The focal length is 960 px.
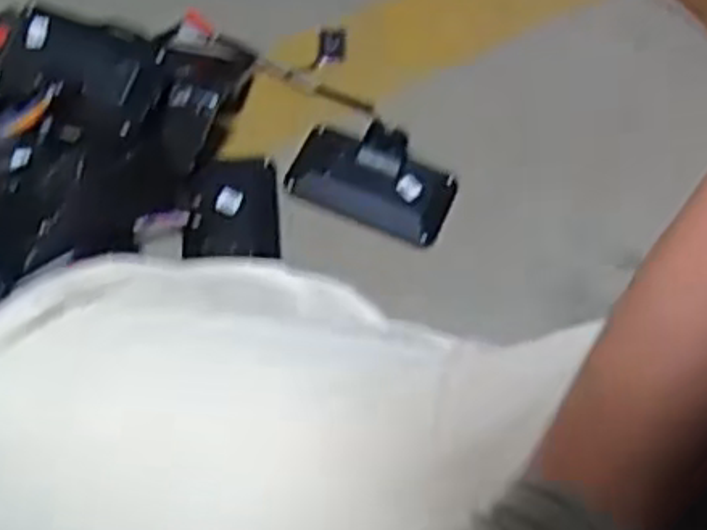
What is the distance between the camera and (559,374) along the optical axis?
42.8cm

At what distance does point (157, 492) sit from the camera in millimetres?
399

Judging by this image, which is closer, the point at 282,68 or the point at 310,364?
the point at 310,364

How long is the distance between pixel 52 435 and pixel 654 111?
76.8 centimetres

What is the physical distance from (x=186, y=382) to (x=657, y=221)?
68.5 cm

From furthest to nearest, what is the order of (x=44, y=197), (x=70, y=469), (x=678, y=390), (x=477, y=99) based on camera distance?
(x=477, y=99)
(x=44, y=197)
(x=70, y=469)
(x=678, y=390)

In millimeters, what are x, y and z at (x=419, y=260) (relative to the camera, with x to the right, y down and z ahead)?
(66, -6, 948)

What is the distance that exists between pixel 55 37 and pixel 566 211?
534 millimetres

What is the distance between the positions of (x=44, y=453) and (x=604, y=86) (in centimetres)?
76.3

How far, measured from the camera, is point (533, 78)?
99.7 cm

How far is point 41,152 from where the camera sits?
0.91m

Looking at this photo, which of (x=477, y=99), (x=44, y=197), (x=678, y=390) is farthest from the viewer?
(x=477, y=99)

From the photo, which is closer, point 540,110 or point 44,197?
point 44,197

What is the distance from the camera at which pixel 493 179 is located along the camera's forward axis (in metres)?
0.97

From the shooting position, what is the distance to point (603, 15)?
104.1 cm

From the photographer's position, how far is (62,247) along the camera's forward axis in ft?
2.98

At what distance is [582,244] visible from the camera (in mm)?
962

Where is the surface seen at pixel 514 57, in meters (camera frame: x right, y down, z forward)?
(0.173, -0.223, 1.004)

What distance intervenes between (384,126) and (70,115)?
30.8cm

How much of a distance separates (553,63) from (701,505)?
0.72 m

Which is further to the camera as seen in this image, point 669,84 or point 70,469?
point 669,84

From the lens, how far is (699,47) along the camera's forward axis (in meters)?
1.00

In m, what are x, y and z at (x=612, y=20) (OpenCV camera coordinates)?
(0.288, -0.272, 1.034)
